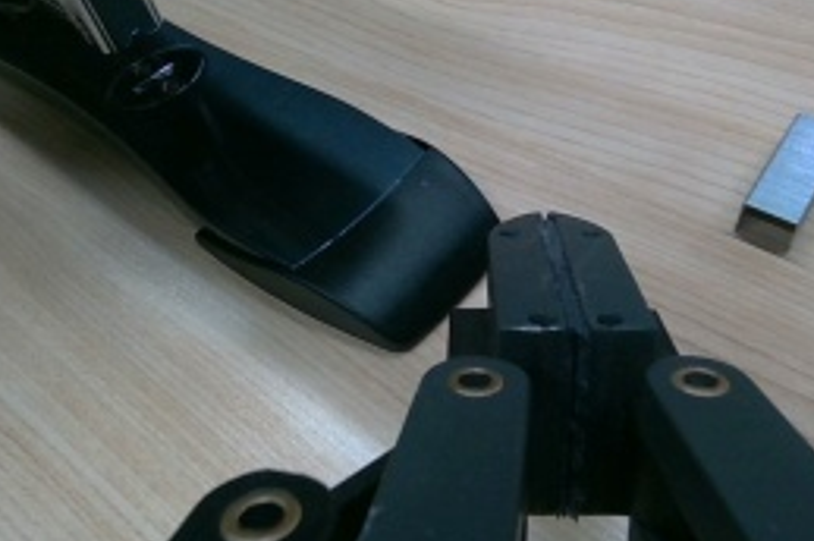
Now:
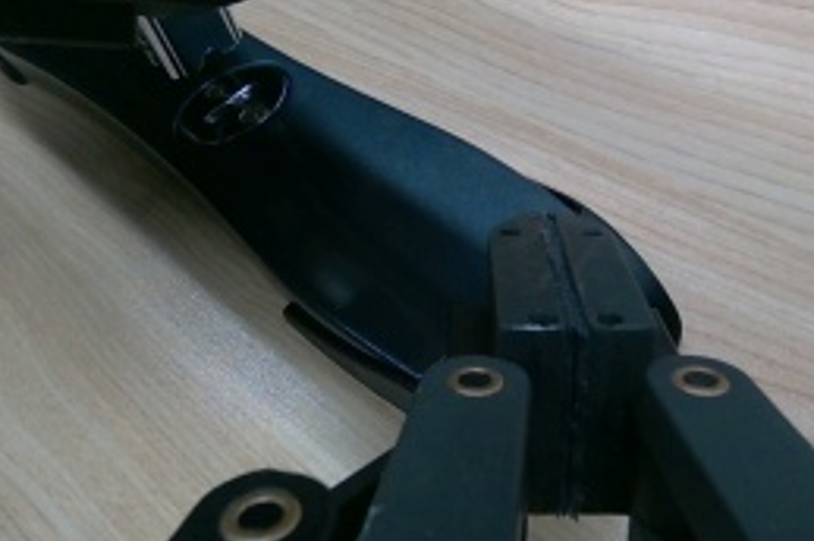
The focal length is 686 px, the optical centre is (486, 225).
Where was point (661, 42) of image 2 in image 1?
[518, 31]
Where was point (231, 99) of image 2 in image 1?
[155, 74]
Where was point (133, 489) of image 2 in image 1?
[69, 371]
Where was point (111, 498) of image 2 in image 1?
[50, 379]
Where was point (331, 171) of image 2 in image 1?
[236, 126]
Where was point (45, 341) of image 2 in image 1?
out of view
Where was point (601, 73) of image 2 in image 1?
[468, 56]
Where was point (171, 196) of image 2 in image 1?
[104, 157]
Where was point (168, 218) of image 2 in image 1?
[101, 173]
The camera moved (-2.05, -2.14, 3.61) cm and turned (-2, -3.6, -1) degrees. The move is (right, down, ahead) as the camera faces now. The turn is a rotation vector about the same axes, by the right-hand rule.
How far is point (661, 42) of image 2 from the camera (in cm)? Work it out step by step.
In image 1: (518, 31)
Lens distortion: small
Corrected for the turn = (518, 31) rotated by (2, 3.6, 1) degrees = (566, 5)
Parallax in x = 566 - 661 = -95 px
Pixels from centre = 566 - 486 = 80 px
Depth = (focal length * move right - pixels from centre * move ahead) / parallax = (686 * (-2.05) - 80 * 3.61) / (-95) = (-1406.3 - 288.8) / (-95) = -1695.1 / (-95) = 17.8 cm
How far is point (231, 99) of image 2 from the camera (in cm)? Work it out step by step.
In image 1: (155, 74)
Lens distortion: small
Corrected for the turn = (155, 74) rotated by (2, 3.6, 1) degrees = (207, 48)
Parallax in y = 48 - 99 = -51 px
Pixels from centre = 48 - 225 = -177 px
Depth = (focal length * move down - pixels from centre * move ahead) / parallax = (686 * (-2.14) - (-177) * 3.61) / (-51) = (-1468.04 - (-638.97)) / (-51) = -829.07 / (-51) = 16.3 cm
